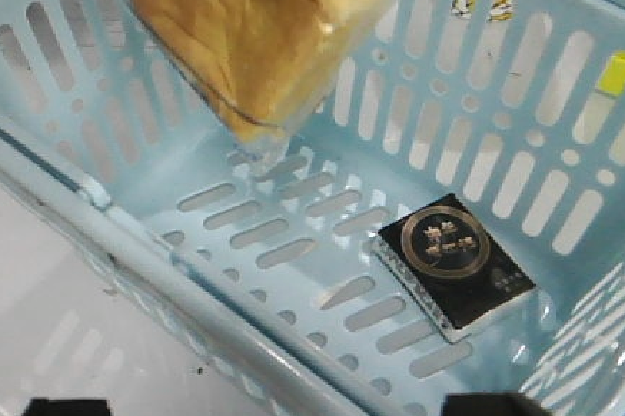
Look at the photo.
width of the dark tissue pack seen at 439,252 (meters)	0.070
